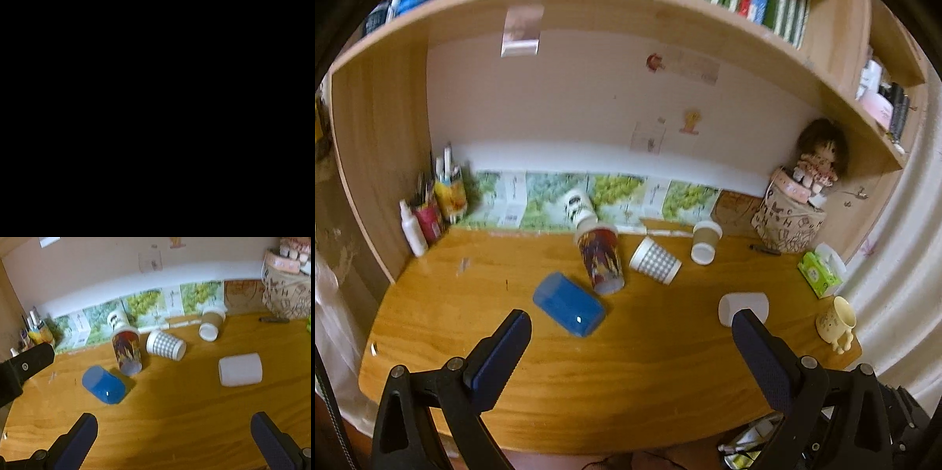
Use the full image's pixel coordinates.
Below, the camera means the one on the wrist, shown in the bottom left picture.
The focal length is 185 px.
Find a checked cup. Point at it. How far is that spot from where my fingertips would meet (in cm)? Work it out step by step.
Where the fingertips would meet: pixel (177, 411), depth ≈ 12.9 cm
Checked cup: pixel (166, 345), depth ≈ 44.8 cm
Ahead = object depth − fingertip depth = 44.8 − 12.9 = 31.9 cm
Right of the fingertips ≈ -2.3 cm
Down from the fingertips ≈ -7.5 cm
Straight-line distance = √(ahead² + right² + down²) = √(31.9² + (-2.3)² + (-7.5)²) = 32.9 cm
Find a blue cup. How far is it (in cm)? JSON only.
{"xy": [104, 384], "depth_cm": 38.3}
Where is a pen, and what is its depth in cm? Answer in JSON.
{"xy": [273, 320], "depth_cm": 53.7}
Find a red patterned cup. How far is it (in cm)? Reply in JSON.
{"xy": [126, 353], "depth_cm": 43.5}
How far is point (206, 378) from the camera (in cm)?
42.4
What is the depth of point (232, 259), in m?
0.525
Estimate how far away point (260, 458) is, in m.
0.275
